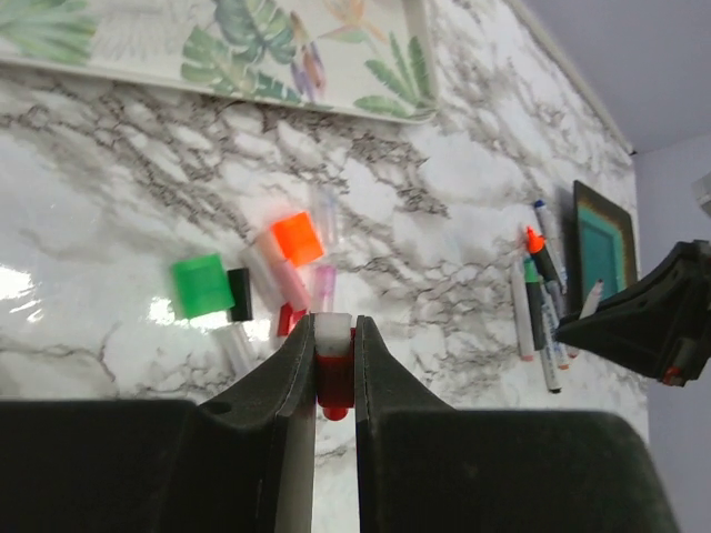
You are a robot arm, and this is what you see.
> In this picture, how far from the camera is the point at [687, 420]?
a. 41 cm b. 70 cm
b
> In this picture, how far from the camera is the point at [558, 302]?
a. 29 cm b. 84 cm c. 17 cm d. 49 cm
d
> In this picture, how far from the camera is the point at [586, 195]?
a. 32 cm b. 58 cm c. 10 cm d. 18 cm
b
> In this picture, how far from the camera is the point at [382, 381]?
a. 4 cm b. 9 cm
b
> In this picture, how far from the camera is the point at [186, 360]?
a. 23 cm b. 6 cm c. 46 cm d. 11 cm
a
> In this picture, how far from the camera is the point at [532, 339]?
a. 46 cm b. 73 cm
a
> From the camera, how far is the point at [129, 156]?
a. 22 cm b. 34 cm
a
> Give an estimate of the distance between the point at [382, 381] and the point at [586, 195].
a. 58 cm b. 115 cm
a
